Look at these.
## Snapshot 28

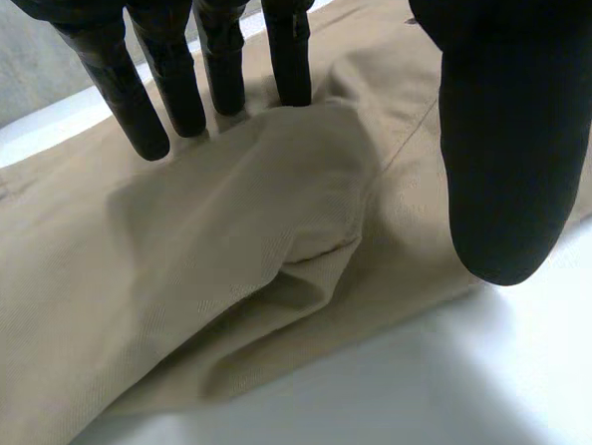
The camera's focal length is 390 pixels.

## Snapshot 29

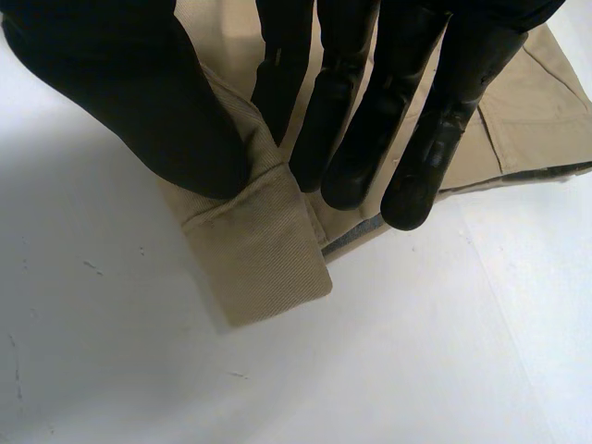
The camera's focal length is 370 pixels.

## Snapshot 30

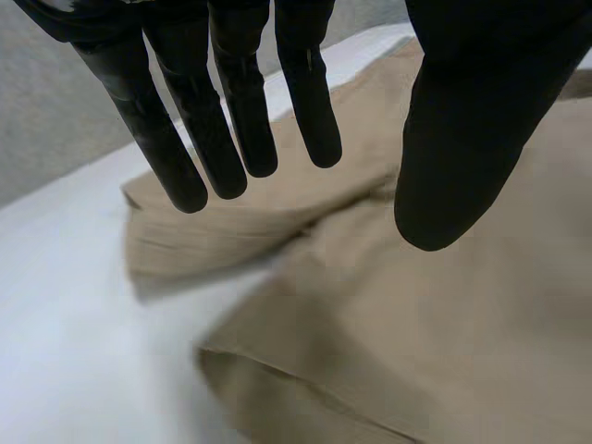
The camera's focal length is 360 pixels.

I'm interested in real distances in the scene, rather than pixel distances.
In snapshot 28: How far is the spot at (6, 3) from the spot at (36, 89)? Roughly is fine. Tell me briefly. That's roughly 11 centimeters.
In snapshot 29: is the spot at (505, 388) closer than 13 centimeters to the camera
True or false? False
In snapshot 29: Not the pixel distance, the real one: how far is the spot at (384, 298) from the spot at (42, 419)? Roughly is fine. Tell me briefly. I'd say 14 centimeters.
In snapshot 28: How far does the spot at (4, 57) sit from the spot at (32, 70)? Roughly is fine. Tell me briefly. Close to 4 centimeters.
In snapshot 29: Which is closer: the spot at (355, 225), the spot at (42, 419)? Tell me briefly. Pretty sure it's the spot at (42, 419).
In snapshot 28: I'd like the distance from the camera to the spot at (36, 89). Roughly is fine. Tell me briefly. 59 centimeters, roughly.
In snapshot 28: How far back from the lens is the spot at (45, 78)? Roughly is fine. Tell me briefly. 59 centimeters or so.
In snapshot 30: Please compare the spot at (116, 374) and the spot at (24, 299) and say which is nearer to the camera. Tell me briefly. The spot at (116, 374), by the look of it.
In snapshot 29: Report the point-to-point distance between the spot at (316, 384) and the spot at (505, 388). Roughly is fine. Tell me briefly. Somewhere around 12 centimeters.
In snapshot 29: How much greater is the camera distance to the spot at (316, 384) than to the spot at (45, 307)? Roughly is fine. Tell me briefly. 4 centimeters more distance.
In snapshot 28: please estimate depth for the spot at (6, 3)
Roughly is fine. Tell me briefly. About 53 centimeters.
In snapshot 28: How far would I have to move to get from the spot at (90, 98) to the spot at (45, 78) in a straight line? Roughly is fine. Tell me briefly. Approximately 9 centimeters.
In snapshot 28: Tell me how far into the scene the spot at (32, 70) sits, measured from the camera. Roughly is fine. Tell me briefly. 58 centimeters from the camera.
